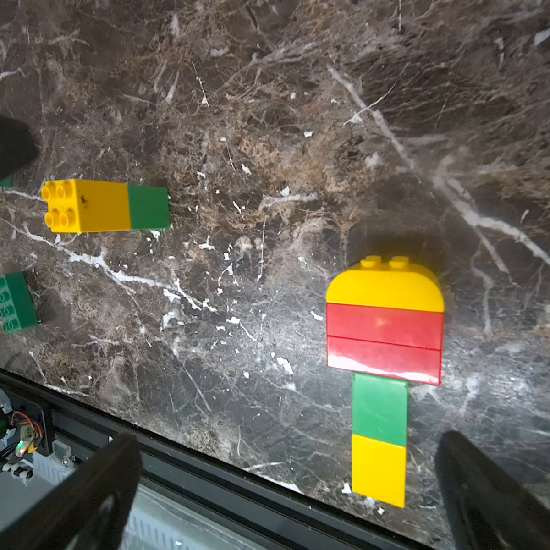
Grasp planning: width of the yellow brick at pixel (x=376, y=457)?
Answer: 3.2 centimetres.
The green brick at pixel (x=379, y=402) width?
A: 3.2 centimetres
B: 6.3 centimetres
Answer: A
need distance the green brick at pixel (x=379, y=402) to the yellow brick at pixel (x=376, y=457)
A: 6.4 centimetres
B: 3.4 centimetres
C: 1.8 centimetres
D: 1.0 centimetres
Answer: B
